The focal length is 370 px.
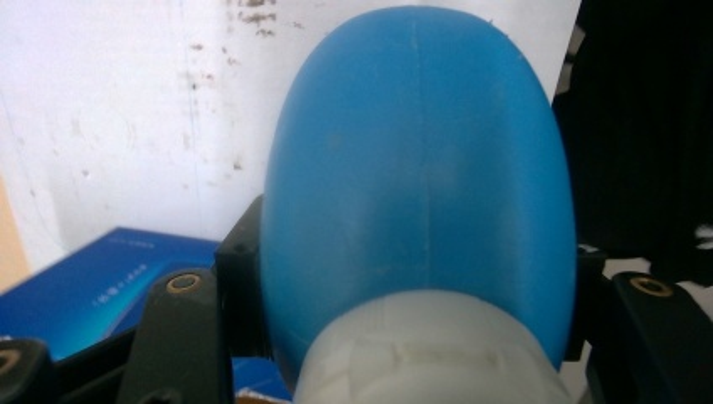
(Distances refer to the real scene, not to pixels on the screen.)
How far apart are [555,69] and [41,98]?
1.437ft

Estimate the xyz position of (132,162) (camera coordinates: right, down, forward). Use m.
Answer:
(-0.211, -0.038, 0.340)

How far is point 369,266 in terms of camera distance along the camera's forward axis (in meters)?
0.066

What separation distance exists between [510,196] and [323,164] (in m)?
0.035

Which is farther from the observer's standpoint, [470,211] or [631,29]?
[631,29]

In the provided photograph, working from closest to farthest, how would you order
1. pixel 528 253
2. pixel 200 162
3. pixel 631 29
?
1. pixel 528 253
2. pixel 200 162
3. pixel 631 29

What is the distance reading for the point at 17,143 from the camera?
34.5cm

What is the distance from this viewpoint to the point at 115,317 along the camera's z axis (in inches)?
9.93

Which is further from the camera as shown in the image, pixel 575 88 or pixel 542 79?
pixel 575 88

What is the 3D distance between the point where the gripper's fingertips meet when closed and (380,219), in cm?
4.7

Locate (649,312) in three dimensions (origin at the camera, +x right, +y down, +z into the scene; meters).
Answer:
(0.053, 0.020, 0.066)

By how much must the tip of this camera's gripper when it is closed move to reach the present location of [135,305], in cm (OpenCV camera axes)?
(-17.1, 6.8, 15.1)

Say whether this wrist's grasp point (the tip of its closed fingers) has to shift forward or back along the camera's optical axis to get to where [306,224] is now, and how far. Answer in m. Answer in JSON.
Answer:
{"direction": "back", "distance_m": 0.044}

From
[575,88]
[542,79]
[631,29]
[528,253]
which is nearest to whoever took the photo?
[528,253]

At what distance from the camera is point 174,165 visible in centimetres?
33.8

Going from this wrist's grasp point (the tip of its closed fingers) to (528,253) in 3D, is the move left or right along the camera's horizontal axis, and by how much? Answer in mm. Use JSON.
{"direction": "right", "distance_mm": 22}

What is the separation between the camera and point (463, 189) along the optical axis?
0.220 feet

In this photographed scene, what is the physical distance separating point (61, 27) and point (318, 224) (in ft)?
1.193

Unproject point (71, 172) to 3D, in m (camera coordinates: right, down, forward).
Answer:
(-0.277, -0.029, 0.351)

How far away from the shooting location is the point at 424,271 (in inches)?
2.59

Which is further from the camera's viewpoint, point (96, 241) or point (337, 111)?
point (96, 241)

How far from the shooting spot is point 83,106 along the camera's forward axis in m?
0.324

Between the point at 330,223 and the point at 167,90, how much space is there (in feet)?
1.005

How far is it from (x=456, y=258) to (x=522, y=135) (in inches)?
1.05

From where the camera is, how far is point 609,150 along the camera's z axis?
1.311 ft

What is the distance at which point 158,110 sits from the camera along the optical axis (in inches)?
12.54

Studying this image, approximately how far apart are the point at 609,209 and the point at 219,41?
1.436 ft
